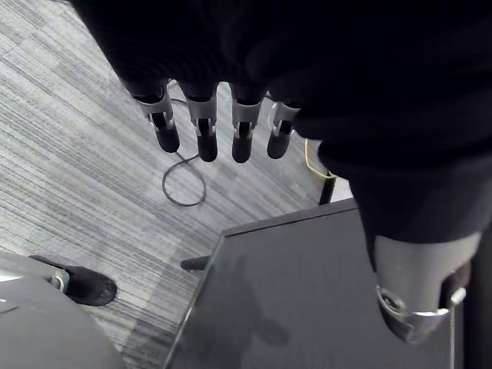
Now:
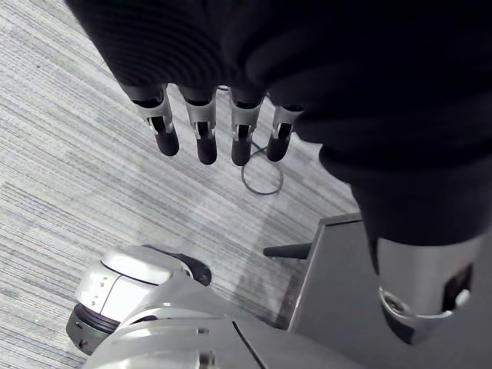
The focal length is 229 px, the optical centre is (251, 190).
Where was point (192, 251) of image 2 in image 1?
[95, 264]
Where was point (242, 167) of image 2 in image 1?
[164, 177]
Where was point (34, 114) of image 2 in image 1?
out of view
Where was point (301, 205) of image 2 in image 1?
[226, 217]
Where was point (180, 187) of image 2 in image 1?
[87, 192]
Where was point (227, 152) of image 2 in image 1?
[148, 160]
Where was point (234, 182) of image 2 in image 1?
[153, 191]
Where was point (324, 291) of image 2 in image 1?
[209, 299]
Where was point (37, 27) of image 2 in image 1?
out of view
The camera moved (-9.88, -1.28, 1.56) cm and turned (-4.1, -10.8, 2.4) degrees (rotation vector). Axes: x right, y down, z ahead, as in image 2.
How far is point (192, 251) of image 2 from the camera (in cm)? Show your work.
Same point in image 1: (95, 264)
Lens distortion: small
Corrected for the turn = (95, 264) rotated by (4.1, 10.8, -2.4) degrees = (156, 245)
Parallax in x = 156 - 192 = -36 px
Pixels from centre = 156 - 251 = -95 px
Depth = (focal length * move right - pixels from centre * move ahead) / parallax = (229 * (-9.88) - (-95) * 1.56) / (-36) = (-2262.52 - (-148.2)) / (-36) = -2114.32 / (-36) = 58.7 cm
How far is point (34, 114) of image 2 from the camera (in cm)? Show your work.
Same point in image 1: out of view, so can't triangulate
Depth ~ 50.6 cm
